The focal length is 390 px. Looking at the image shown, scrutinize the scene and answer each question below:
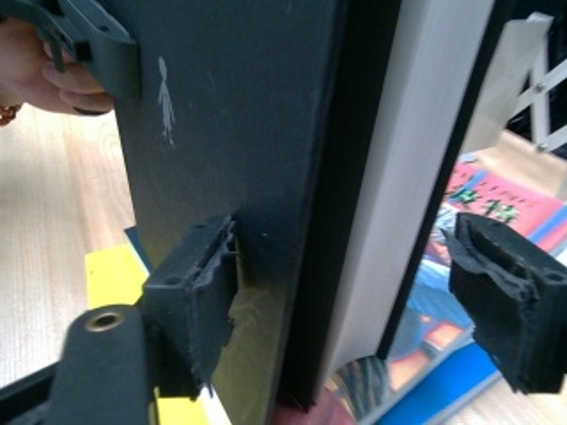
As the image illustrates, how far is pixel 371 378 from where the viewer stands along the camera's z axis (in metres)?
0.16

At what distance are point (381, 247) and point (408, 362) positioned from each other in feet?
0.26

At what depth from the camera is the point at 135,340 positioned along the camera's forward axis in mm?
60

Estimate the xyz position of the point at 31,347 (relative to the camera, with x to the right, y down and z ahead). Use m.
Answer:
(-0.154, 0.083, 0.246)

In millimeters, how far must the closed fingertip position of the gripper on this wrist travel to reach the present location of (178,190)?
73

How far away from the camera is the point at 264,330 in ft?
0.37

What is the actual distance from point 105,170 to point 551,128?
207.7cm

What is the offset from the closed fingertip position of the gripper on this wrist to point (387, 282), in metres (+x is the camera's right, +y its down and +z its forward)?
(0.020, 0.017, 0.024)

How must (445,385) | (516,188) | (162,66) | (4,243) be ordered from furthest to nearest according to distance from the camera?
(4,243), (516,188), (445,385), (162,66)

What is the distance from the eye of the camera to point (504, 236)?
0.08m

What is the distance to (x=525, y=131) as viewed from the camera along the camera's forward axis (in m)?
1.67

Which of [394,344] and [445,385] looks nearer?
[394,344]

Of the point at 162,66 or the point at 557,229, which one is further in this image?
the point at 557,229

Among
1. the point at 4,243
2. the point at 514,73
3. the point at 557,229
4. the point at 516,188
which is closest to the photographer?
the point at 557,229

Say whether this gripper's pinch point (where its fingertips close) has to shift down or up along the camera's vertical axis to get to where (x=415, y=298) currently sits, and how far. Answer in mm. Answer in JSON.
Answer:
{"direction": "down", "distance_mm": 36}

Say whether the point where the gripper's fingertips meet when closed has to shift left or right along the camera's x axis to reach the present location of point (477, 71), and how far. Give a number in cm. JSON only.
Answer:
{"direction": "right", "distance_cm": 3.2}

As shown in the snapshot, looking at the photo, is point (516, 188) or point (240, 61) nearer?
point (240, 61)

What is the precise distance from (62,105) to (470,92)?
244 millimetres

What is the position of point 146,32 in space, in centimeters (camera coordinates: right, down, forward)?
(-4.5, -6.0, 13.0)

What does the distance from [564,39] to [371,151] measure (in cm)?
202.5

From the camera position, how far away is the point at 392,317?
0.16m

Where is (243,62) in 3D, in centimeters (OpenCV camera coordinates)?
(-0.9, -3.3, 8.6)

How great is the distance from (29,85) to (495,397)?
1.107ft

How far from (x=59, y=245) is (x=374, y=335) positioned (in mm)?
265

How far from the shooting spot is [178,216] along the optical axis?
0.16m

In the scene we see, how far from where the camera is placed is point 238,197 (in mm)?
92

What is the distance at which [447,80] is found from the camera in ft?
0.29
